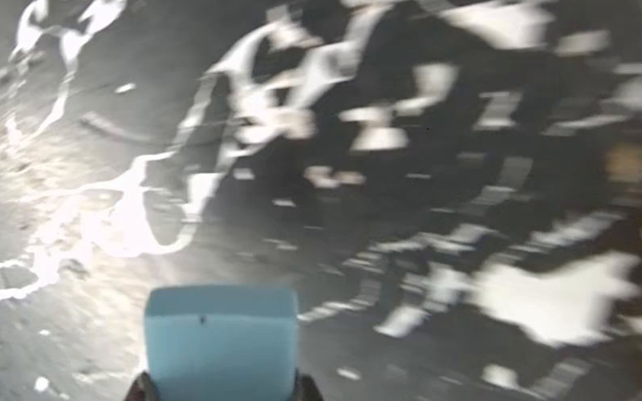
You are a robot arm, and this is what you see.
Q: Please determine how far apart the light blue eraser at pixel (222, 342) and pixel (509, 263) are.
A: Roughly 10.7 centimeters.
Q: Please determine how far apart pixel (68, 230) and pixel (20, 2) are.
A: Roughly 6.0 centimeters.
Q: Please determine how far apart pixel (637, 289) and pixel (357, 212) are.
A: Roughly 8.1 centimeters.
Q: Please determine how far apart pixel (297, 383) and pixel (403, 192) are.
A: Roughly 7.4 centimeters.
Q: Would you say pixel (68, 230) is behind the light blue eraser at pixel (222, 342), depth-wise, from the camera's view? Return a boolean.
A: true
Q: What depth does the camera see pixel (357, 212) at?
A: Somewhere near 15.7 centimeters.
